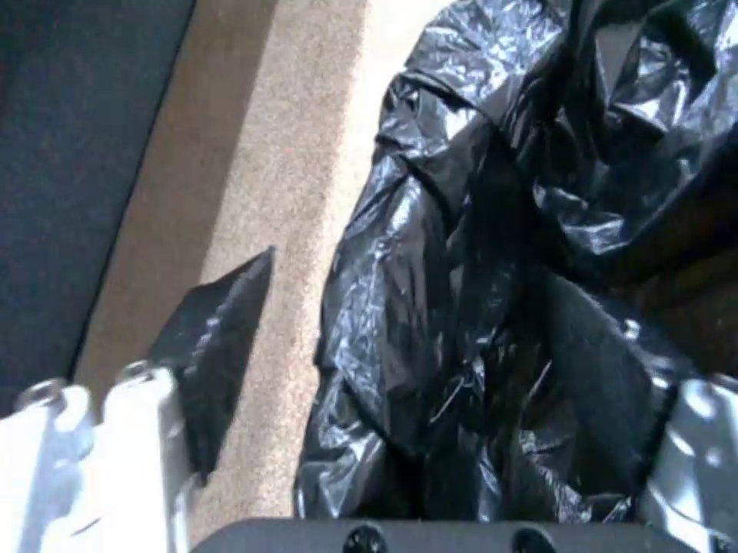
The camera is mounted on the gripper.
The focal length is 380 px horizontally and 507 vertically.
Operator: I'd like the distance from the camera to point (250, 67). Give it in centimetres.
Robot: Looks like 51.0 cm.
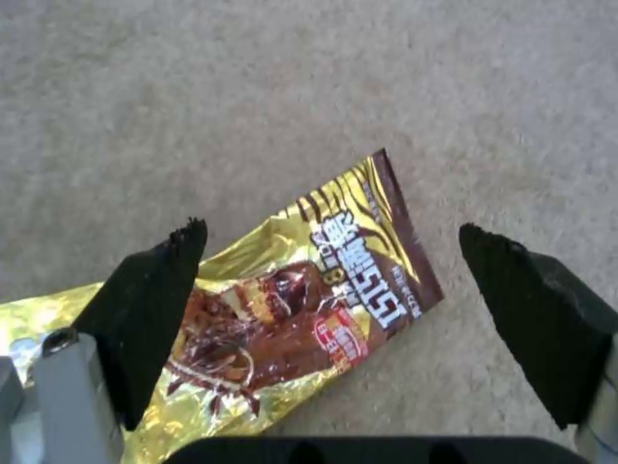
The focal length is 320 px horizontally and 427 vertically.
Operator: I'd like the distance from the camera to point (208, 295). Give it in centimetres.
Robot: Looks like 14.9 cm.
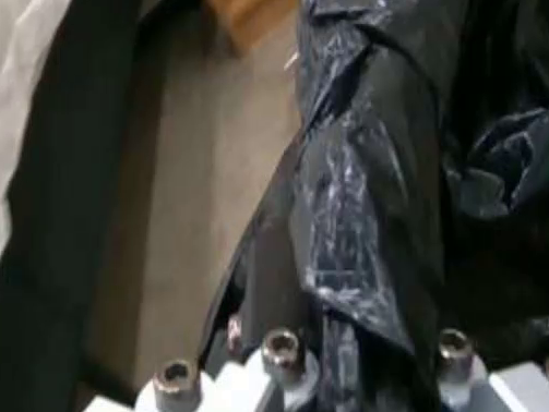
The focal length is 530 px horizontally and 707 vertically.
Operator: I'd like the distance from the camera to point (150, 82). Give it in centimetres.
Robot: Looks like 129.2 cm.
